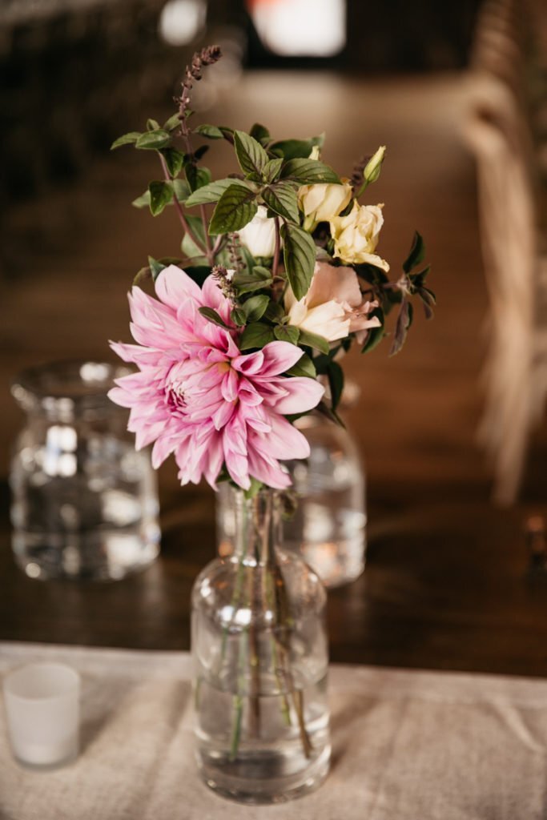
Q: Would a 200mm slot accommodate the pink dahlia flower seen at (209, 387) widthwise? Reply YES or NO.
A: YES.
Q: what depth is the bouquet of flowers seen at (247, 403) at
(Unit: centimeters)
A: 76.8cm, roughly.
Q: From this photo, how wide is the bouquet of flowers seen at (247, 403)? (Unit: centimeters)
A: 13.0cm or so.
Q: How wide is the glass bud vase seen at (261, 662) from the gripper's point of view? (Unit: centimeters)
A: 6.8cm wide.
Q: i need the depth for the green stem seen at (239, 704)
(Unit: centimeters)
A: Close to 86.0cm.
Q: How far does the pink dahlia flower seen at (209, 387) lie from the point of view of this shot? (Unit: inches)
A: I'd estimate 30.2in.
